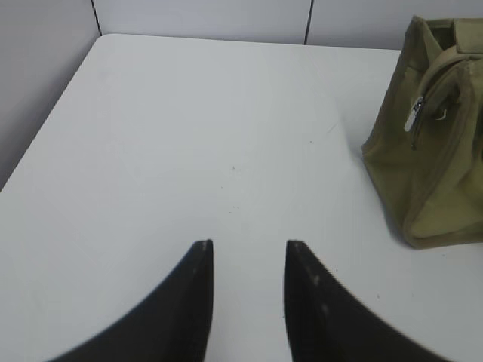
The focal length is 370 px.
the zipper @ (x=416, y=114) distance from lens	14.6 inches
the zipper @ (x=416, y=114) horizontal side vs hand	right
